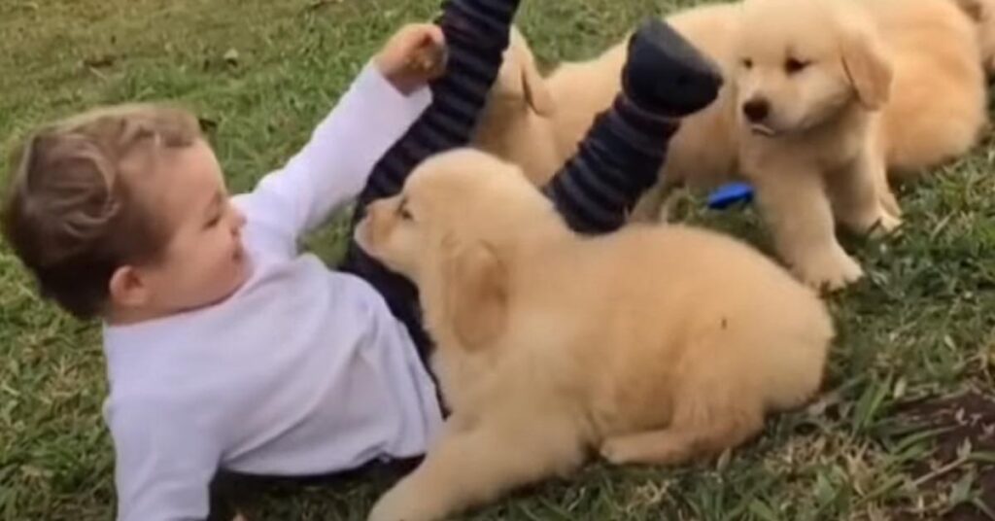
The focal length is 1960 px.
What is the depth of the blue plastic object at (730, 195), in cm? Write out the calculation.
Edges: (707, 201), (753, 189)
Physical size ≈ 10.0 cm
Size in pixels = √((753 - 707)² + (201 - 189)²) = 48 px
Distance = focal length × physical size / size in pixels = 1960 × 10.0 / 48 = 408.3 cm
